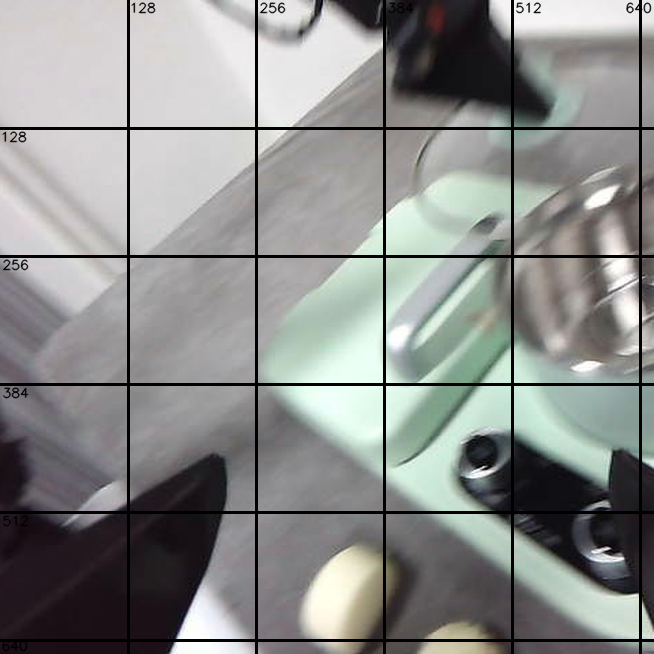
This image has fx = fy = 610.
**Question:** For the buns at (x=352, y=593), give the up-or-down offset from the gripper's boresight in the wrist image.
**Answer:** Should be 9 in down.

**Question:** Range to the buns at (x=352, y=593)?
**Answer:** The camera is 15 in from the buns at (x=352, y=593).

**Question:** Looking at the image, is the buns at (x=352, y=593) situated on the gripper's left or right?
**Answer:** The answer is left.

